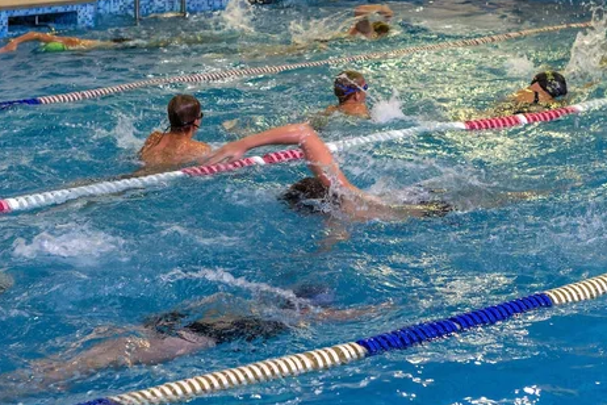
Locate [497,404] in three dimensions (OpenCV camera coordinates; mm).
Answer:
(619, 644, 3527)

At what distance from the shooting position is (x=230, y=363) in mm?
3719

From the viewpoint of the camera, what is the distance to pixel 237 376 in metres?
3.50

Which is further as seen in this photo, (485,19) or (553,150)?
(485,19)

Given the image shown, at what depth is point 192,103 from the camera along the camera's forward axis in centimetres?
547

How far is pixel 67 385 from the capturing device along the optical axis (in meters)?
3.52

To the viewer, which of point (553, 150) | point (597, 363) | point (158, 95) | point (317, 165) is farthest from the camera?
point (158, 95)

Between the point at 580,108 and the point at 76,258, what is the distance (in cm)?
374

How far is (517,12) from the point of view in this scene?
38.3ft

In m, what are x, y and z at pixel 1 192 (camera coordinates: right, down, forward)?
(-1.57, -0.05, 5.70)

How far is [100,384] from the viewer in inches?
140

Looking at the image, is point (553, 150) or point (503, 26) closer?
point (553, 150)

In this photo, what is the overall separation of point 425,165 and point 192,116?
1.38 meters

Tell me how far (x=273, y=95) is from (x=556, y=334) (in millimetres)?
4198

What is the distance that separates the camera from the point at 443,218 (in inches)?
204

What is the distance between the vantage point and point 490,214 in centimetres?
522

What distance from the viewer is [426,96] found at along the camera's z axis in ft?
25.5

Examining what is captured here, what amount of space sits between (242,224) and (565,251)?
1.49 m

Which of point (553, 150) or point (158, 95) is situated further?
point (158, 95)

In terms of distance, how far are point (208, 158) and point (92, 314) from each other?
161 cm

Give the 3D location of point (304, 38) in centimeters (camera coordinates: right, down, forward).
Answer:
(1, -150, 1002)

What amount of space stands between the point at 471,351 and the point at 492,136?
3.04 m

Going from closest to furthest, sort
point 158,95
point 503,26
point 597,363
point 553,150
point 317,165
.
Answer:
point 597,363 < point 317,165 < point 553,150 < point 158,95 < point 503,26
